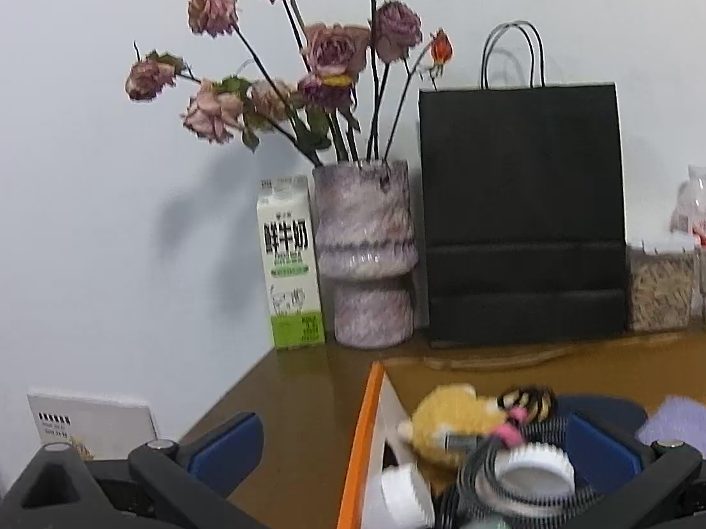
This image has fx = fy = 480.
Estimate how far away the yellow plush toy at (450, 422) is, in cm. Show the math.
Real size ≈ 5.9 cm
Edge pixels: (419, 455), (478, 395)
Apparent size = √((478 - 419)² + (455 - 395)²) = 84 px
Distance = focal length × real size / apparent size = 480 × 5.9 / 84 = 33.7 cm
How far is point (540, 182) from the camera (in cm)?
56.4
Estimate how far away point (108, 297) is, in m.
0.788
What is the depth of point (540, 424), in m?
0.271
